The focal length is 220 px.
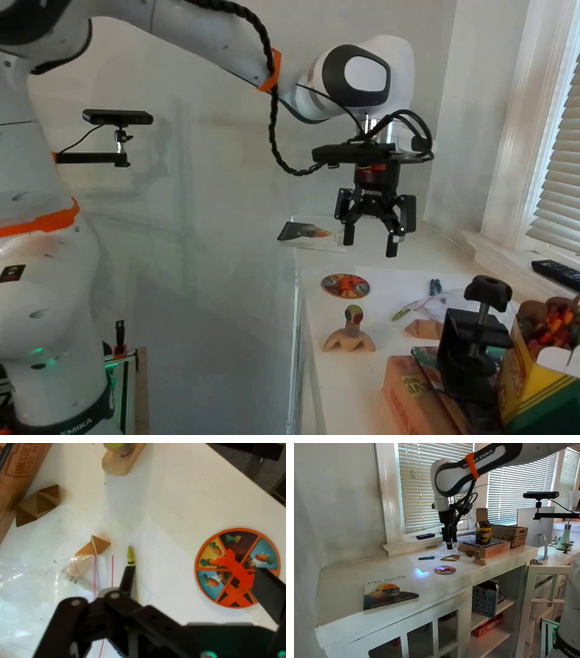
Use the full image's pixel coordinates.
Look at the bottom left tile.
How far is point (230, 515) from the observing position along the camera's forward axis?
240mm

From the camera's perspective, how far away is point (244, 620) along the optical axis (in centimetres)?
26.3

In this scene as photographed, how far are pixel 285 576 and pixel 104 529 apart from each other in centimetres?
21.8

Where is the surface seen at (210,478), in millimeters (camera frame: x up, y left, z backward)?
(79, -73, -235)

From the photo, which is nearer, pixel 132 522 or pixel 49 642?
pixel 49 642

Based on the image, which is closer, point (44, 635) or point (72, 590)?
point (44, 635)

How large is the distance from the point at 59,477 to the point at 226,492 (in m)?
0.19

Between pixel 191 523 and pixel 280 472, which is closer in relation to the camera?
pixel 191 523

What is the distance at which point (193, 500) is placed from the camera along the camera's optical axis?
0.796 ft

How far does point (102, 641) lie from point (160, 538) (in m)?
0.16

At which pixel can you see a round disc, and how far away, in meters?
(229, 574), 0.251 meters

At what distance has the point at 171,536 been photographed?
0.838 ft

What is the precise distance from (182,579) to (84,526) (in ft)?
0.44

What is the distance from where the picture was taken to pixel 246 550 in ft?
0.80

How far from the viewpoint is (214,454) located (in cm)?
22.9

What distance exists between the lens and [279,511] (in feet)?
0.76

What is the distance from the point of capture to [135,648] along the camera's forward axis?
0.324 feet

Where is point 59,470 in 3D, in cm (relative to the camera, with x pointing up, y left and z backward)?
(9.3, 9.7, -25.8)
